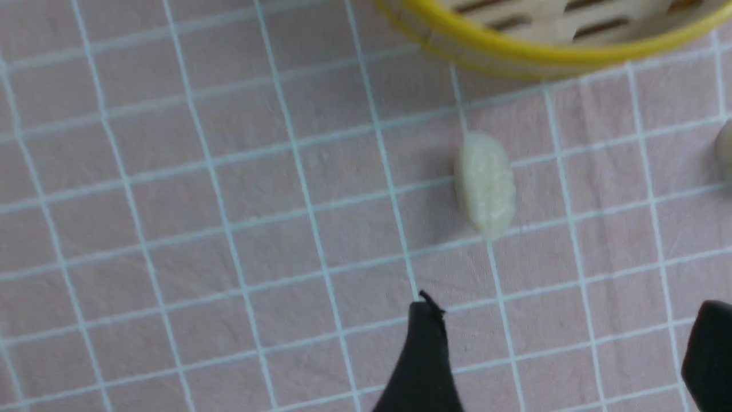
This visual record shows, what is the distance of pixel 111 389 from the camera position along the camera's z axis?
30.5 cm

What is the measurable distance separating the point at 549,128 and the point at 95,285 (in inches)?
10.84

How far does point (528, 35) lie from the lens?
0.265 metres

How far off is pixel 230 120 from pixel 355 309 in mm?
130

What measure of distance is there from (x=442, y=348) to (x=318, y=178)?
207 millimetres

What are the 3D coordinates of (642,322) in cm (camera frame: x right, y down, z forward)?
(16.4, 6.6, 31.2)

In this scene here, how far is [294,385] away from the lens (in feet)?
1.009

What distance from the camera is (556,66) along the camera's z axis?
0.749 ft

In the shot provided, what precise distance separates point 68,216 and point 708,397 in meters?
0.306

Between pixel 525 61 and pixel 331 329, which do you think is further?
pixel 331 329

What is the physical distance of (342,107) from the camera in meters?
0.291

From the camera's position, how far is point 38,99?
0.288 m

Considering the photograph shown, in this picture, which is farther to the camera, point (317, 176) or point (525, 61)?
point (317, 176)

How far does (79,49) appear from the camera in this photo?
0.939 ft

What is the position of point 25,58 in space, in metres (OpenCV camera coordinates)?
(-0.190, -0.086, 0.286)

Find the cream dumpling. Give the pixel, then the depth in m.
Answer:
(485,182), 0.290 m

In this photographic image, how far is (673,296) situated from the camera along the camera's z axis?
1.020ft
